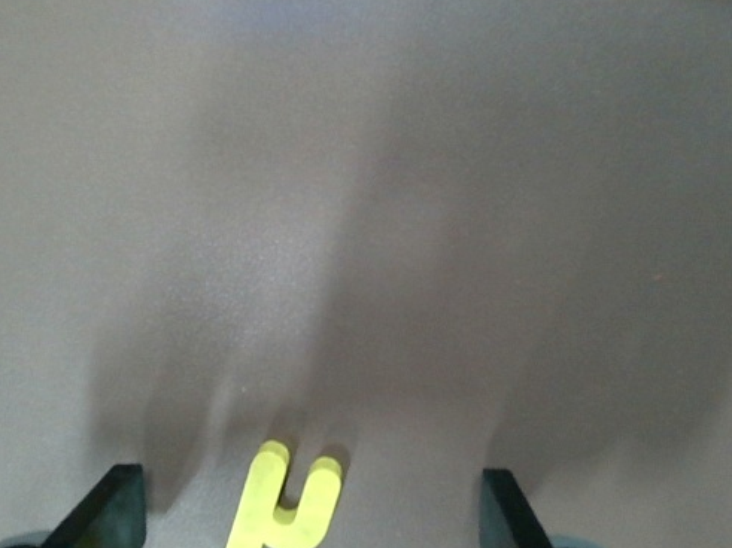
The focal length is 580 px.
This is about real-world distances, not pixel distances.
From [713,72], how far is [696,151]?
0.02 meters

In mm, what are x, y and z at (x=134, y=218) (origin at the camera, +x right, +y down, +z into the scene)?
(-59, -14, 146)

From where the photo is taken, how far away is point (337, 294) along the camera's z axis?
0.483 feet

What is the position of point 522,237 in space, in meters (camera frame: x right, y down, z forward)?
(0.039, -0.009, 0.146)

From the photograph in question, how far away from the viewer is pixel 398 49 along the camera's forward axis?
141mm

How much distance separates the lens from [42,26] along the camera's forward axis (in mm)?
141

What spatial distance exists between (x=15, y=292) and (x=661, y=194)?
0.548ft

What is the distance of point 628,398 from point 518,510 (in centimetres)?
4.6

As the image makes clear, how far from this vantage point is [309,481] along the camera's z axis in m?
0.14

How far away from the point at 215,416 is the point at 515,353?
8.0 cm

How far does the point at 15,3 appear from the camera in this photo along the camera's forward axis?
14.1 centimetres

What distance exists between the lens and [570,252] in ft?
0.48

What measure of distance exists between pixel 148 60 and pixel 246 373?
0.08 m

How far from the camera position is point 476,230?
0.14 meters

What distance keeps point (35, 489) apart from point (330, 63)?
137 millimetres

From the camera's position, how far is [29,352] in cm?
15.0

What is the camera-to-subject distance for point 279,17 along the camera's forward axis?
0.14 meters

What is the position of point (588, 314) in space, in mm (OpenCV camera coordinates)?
(56, 10, 147)
